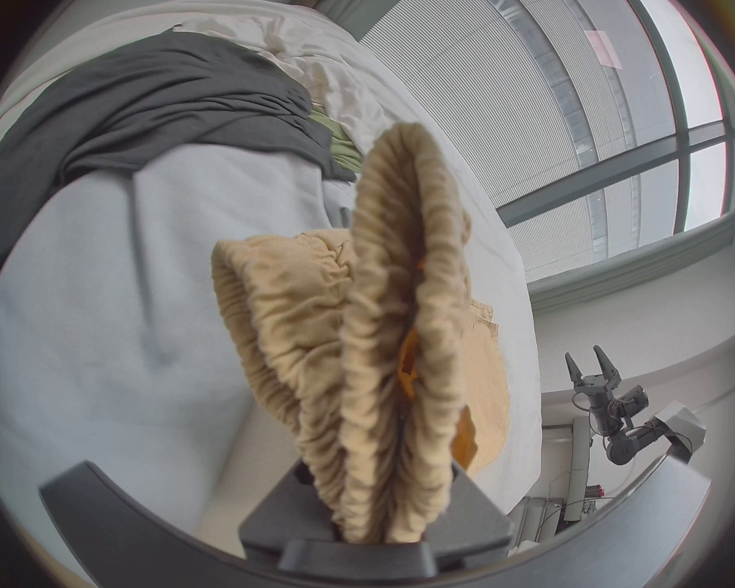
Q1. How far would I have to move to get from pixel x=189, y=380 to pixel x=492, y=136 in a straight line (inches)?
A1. 56.8

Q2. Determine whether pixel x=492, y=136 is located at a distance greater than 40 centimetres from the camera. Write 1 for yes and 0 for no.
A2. 1

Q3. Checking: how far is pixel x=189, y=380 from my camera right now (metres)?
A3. 0.084

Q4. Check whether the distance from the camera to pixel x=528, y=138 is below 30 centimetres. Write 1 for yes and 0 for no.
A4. 0

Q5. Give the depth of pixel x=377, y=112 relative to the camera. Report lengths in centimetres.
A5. 26.3

